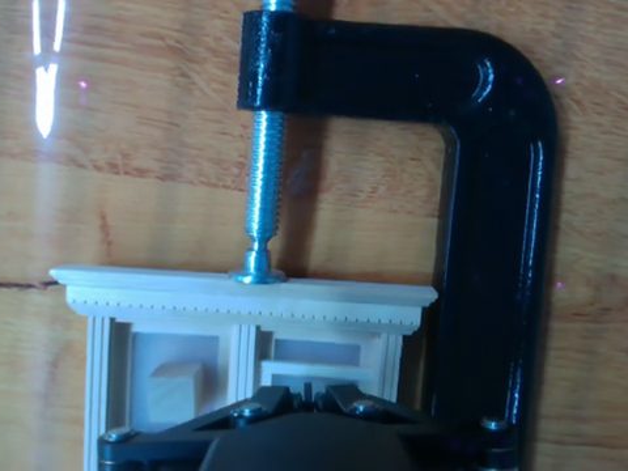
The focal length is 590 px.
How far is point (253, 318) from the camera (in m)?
0.254
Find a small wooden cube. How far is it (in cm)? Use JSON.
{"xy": [175, 381], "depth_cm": 25.3}
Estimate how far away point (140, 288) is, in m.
0.249
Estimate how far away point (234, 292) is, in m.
0.249
